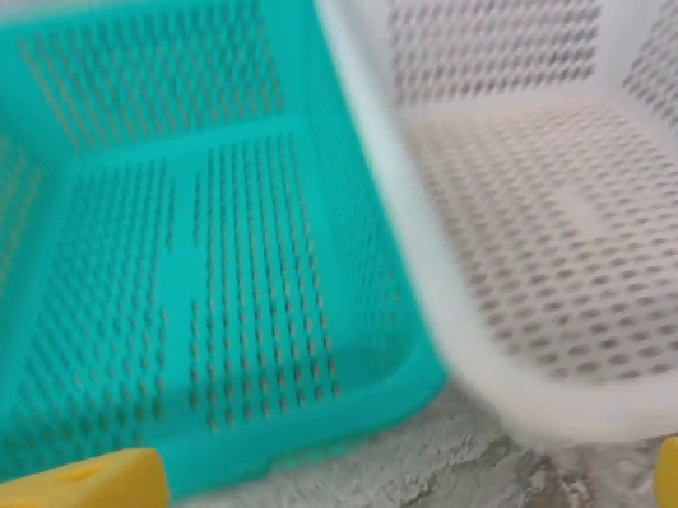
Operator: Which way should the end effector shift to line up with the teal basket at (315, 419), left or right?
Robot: left
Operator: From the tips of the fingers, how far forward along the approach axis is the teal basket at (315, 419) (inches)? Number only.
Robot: 1.4
